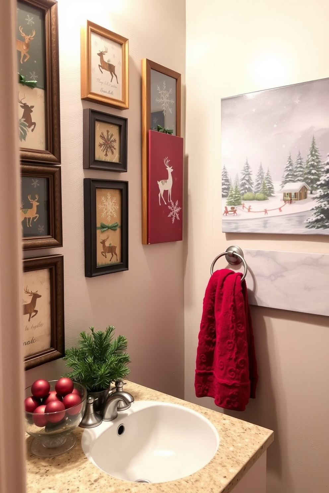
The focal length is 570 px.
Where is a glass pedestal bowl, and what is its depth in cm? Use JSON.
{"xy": [54, 426], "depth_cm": 130.8}
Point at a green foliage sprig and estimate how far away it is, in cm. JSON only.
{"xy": [98, 359], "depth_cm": 150.8}
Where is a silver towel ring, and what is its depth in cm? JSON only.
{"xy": [232, 258], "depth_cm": 187.0}
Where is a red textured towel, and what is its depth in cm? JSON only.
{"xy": [226, 343], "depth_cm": 175.2}
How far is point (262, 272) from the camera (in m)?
1.81
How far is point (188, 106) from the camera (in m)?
1.96
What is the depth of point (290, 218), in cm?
173.7
